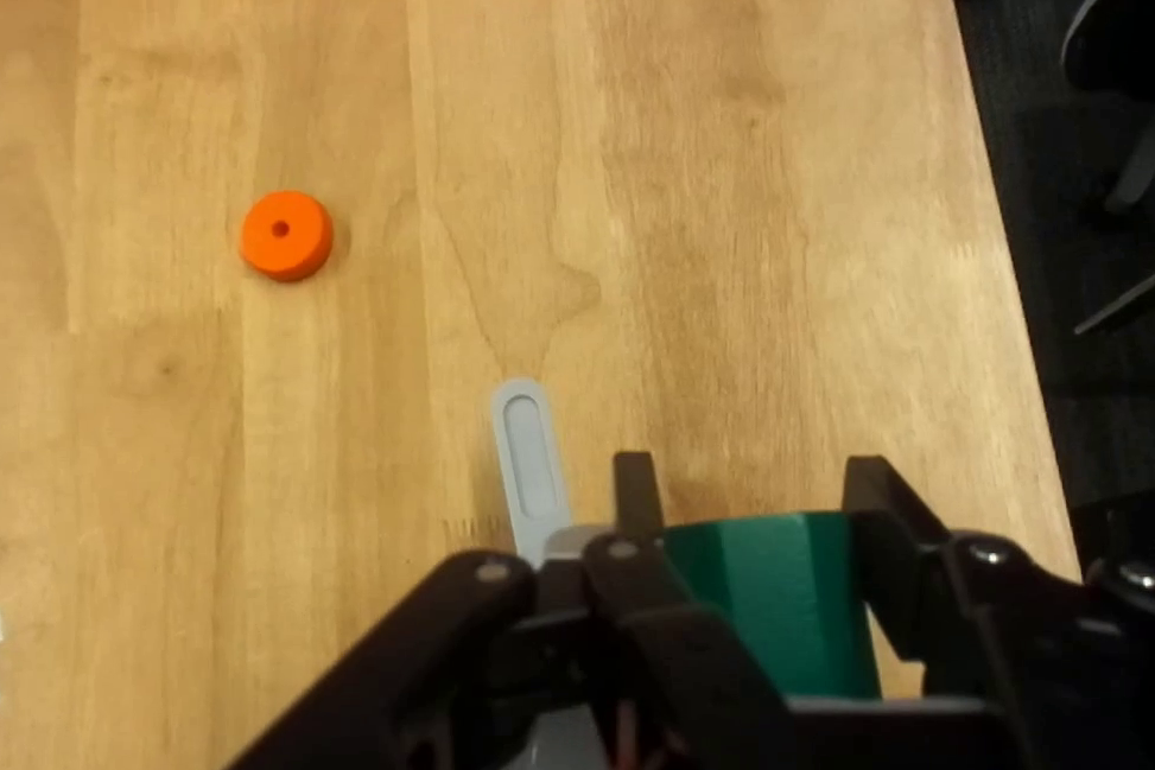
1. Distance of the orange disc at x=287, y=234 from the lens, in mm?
357
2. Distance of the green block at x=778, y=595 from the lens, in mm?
150
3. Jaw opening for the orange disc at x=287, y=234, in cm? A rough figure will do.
4
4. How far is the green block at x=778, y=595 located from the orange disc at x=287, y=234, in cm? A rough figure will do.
28
